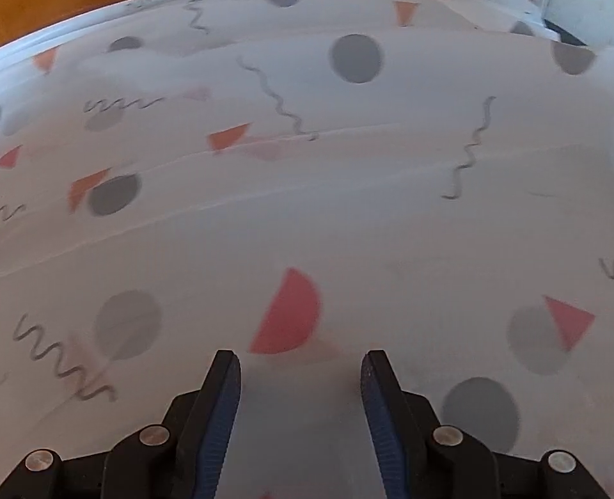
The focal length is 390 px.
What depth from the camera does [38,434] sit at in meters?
0.113

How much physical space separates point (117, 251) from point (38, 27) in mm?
369

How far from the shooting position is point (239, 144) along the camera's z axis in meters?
0.208

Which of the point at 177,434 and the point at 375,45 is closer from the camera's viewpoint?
the point at 177,434

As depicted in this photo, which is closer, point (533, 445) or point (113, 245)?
point (533, 445)

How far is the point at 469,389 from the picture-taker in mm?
124

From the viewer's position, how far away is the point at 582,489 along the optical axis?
5.3 centimetres

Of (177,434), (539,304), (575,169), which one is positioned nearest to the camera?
(177,434)

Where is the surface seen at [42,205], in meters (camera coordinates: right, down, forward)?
(-0.151, -0.026, 0.188)

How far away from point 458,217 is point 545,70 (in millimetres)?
116

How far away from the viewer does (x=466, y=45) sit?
0.191 m

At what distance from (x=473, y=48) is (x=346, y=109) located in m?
0.085

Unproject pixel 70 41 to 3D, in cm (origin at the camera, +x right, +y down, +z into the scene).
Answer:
(-19.4, -17.3, 24.8)

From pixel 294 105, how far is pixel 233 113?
0.122 feet

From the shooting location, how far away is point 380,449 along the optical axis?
8.6 cm

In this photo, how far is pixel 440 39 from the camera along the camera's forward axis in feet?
0.636

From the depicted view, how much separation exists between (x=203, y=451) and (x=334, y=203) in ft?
0.420

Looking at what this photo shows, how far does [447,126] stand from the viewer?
0.681 feet

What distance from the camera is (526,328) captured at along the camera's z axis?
0.138 m

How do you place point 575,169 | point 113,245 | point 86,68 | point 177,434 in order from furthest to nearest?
1. point 86,68
2. point 575,169
3. point 113,245
4. point 177,434

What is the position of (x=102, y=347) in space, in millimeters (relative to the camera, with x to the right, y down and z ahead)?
(-81, 39, 138)

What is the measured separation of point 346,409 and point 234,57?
213mm
